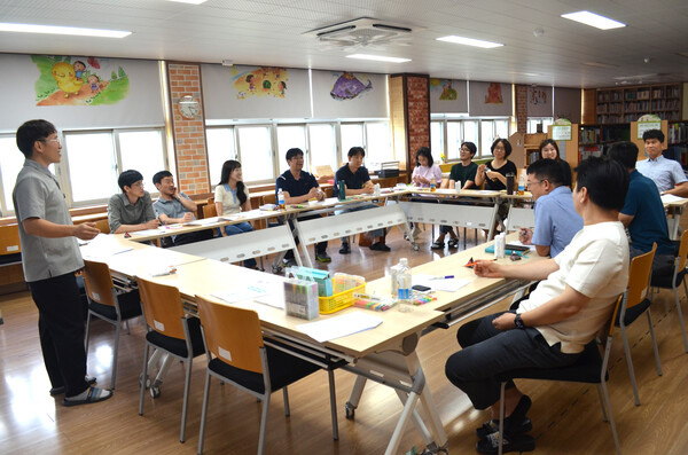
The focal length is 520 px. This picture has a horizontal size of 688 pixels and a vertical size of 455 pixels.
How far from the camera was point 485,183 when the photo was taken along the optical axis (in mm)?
6281

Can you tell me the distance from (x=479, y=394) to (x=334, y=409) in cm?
67

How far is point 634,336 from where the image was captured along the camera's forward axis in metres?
3.46

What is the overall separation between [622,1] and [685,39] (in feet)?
10.4

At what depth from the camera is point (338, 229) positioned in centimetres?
576

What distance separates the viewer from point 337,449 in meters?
2.35

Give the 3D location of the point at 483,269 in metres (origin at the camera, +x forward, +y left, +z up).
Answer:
(2.57, -0.69, -0.21)

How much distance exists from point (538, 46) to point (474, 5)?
9.40 ft

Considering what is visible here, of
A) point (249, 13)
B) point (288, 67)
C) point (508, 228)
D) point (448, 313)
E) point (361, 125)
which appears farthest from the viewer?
point (361, 125)

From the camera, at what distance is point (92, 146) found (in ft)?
22.0

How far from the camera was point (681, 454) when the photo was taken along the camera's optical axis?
7.11ft

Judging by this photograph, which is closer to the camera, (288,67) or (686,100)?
(288,67)

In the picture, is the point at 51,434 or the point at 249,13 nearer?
the point at 51,434

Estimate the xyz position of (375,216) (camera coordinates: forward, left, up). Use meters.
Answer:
(6.16, -0.38, 0.14)

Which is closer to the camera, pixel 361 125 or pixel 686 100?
pixel 361 125

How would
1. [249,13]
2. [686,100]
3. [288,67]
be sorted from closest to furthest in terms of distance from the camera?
[249,13], [288,67], [686,100]

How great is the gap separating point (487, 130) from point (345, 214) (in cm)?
802

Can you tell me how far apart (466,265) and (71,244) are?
7.12 ft

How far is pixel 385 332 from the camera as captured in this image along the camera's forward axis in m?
1.91

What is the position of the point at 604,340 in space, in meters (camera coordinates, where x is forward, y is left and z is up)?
(2.14, -1.08, -0.47)

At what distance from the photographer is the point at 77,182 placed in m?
6.60

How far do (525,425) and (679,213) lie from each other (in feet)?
11.0

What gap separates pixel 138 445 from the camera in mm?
2480
